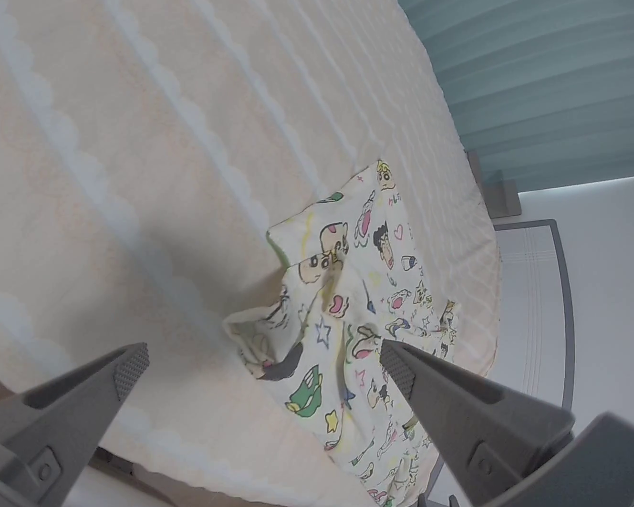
Input: Between pixel (456, 78) and pixel (326, 21), which is at greater depth? Reply in plain English.
Output: Pixel (456, 78).
Input: Depth of pixel (405, 117) from the viewer? Give it in inches. Reply in plain English.
Output: Roughly 18 in.
Input: Find the distance between pixel (425, 256) and the camera. Give it in inches. Reply in plain English.
Output: 18 in from the camera.
Input: How far away does pixel (424, 304) sit from the point where this was shot? Give it in inches. Reply in plain English.
Output: It's about 17 in away.
Input: closest to cam between pixel (265, 94) and pixel (466, 243)? Reply in plain English.
Output: Pixel (265, 94) is nearer.
Input: Judging from the image, how far is pixel (405, 117) from pixel (326, 21)? Give it in inches. Reply in plain English.
Output: 10 in
